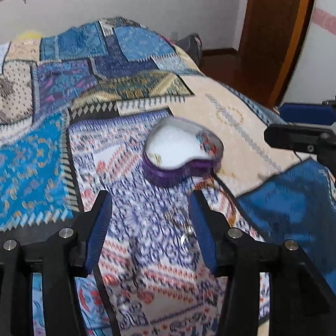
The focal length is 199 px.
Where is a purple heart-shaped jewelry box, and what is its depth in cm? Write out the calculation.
Pixel: (183, 153)
Opposite edges: (143, 149), (222, 157)
Apparent size = √((222 - 143)² + (157 - 149)²) = 79 px
Real size ≈ 9.6 cm
Distance from the camera = focal length · real size / apparent size = 199 · 9.6 / 79 = 24.2 cm
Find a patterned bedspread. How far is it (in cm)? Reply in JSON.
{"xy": [28, 170], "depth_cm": 24.3}
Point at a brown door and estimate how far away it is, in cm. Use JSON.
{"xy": [276, 12], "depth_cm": 124.9}
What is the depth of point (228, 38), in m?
1.912
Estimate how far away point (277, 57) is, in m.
1.451
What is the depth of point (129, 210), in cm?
20.6
